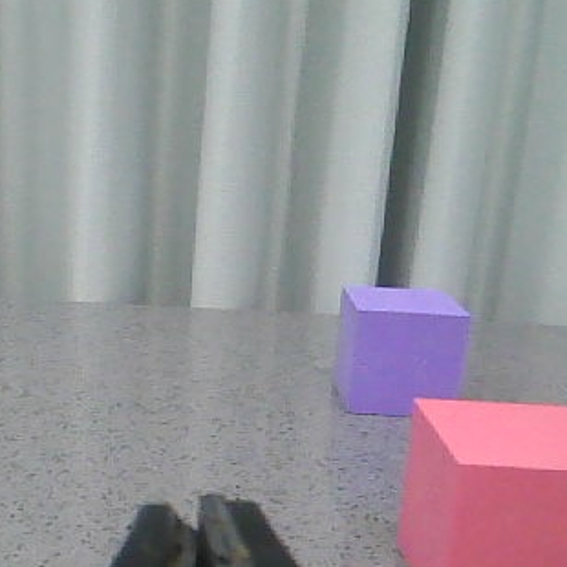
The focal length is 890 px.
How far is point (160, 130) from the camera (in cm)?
71.2
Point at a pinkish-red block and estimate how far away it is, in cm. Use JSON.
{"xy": [524, 500], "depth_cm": 28.8}
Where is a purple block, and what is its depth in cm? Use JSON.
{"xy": [405, 335], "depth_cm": 48.5}
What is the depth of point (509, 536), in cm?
29.2
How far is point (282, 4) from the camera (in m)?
0.670
